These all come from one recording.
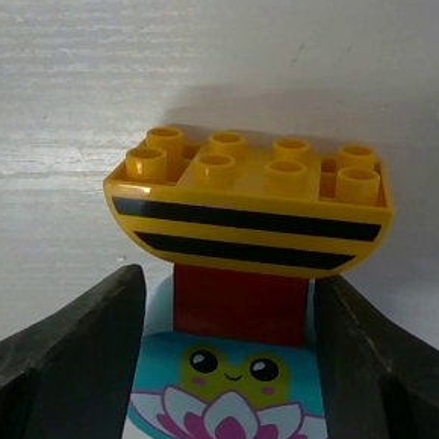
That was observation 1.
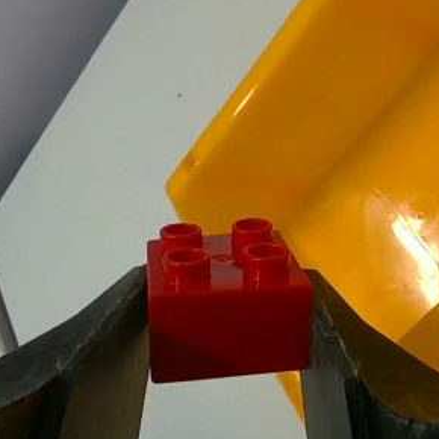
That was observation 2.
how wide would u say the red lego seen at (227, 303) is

1.3 inches

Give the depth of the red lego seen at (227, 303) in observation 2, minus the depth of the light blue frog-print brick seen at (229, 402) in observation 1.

-1.3 inches

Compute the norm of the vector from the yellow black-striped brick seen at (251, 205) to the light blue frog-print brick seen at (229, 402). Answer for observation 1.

2.1 inches

